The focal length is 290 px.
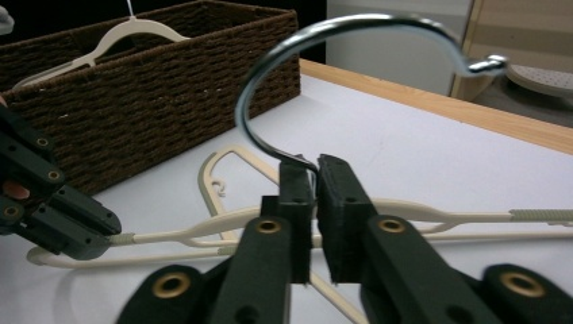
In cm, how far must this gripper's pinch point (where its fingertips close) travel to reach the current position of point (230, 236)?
16.0

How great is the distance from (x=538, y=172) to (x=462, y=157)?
0.207 ft

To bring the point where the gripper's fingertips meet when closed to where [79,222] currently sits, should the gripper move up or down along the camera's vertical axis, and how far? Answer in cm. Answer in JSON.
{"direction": "down", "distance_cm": 2.7}

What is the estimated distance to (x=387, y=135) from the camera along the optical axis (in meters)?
0.35

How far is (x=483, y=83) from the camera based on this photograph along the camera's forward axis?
60.78 inches

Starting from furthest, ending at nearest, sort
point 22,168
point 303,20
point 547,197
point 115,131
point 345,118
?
point 303,20 > point 345,118 > point 115,131 > point 547,197 > point 22,168

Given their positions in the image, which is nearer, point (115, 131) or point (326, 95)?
point (115, 131)

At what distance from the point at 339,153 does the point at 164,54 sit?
0.21m

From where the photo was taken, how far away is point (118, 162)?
0.31m

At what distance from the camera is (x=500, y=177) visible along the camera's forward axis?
0.901 feet

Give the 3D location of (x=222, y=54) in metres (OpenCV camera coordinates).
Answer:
(-0.075, -0.125, 0.343)

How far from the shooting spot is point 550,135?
348 millimetres

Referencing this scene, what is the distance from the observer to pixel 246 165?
0.33 meters

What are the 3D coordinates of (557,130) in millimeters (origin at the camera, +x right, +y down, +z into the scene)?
(330, -38, 355)

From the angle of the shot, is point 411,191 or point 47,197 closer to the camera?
point 47,197

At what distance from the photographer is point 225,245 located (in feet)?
0.79

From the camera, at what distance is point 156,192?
0.31 meters

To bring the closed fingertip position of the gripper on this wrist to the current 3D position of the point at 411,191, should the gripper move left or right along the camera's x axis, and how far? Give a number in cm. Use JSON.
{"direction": "right", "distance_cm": 10.8}

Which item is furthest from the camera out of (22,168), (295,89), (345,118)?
(295,89)

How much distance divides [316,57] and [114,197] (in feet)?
4.30

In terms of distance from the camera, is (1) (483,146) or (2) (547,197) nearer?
(2) (547,197)

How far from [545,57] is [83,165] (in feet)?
4.78

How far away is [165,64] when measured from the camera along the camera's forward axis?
30.5cm

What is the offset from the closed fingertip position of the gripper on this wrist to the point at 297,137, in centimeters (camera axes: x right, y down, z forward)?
(0.6, -3.7, 25.3)

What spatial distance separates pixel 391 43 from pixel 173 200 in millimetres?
1377

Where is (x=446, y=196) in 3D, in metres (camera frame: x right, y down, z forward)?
(0.145, 0.031, 0.263)

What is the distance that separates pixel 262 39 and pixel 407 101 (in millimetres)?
235
